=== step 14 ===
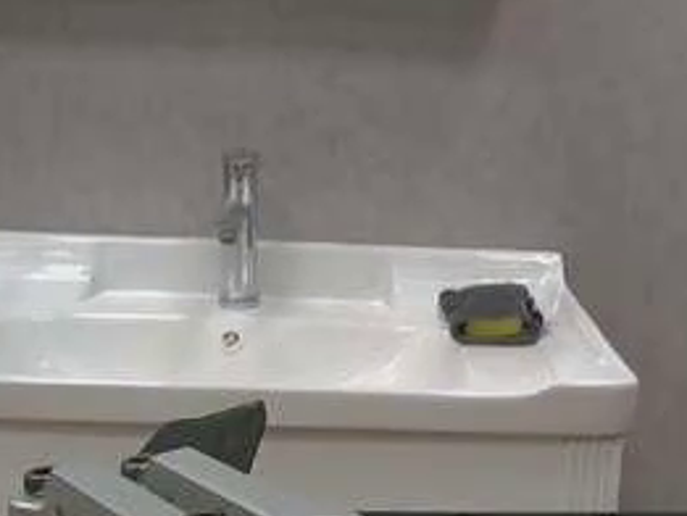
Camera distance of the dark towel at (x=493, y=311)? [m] 1.16
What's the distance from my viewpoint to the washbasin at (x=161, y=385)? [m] 0.89
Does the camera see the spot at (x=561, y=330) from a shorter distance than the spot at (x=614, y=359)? no
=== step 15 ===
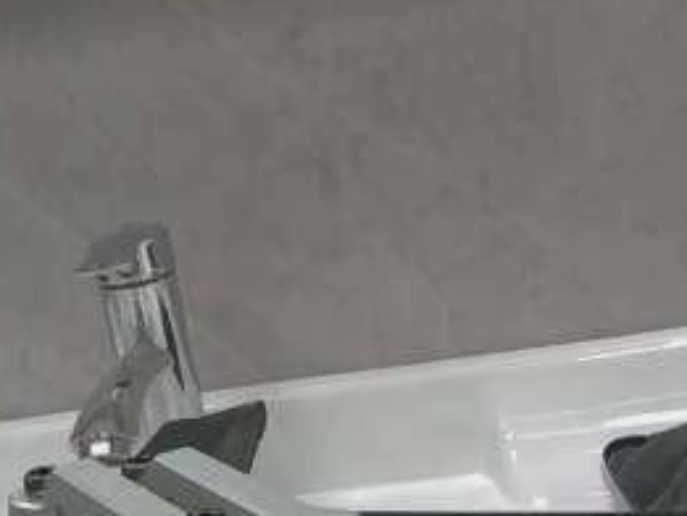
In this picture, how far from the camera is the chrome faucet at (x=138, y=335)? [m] 0.58
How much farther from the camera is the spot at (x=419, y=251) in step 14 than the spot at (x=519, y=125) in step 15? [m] 0.70
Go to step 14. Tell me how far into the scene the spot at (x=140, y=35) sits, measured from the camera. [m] 1.31
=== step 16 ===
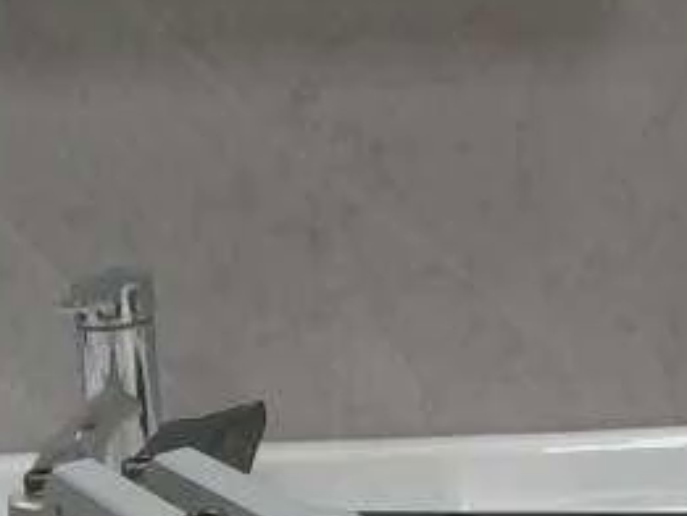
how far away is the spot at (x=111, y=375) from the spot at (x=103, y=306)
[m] 0.04
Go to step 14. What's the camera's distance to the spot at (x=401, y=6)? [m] 1.29
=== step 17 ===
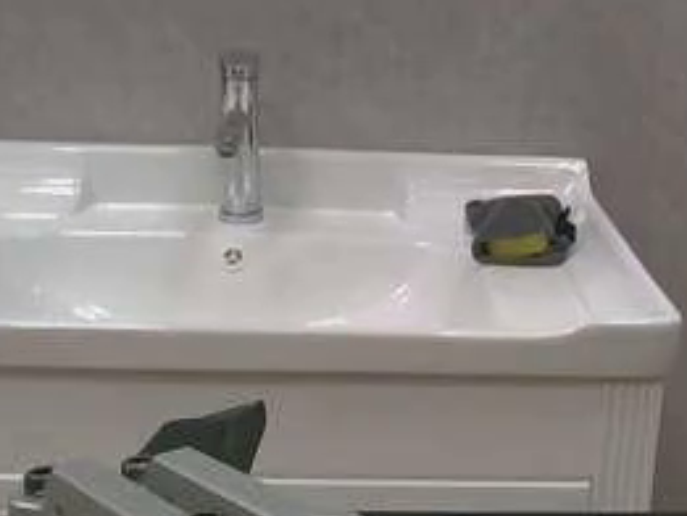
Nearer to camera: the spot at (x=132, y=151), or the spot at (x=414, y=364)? spot at (x=414, y=364)
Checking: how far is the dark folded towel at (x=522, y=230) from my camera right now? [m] 1.06
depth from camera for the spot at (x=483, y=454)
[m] 0.85
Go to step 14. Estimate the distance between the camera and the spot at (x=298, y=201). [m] 1.34
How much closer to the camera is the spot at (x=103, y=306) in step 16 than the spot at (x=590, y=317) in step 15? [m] 0.09
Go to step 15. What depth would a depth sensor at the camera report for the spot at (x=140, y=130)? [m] 0.65
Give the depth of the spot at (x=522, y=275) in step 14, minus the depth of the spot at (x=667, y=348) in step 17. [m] 0.51
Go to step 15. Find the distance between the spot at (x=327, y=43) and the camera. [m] 0.63
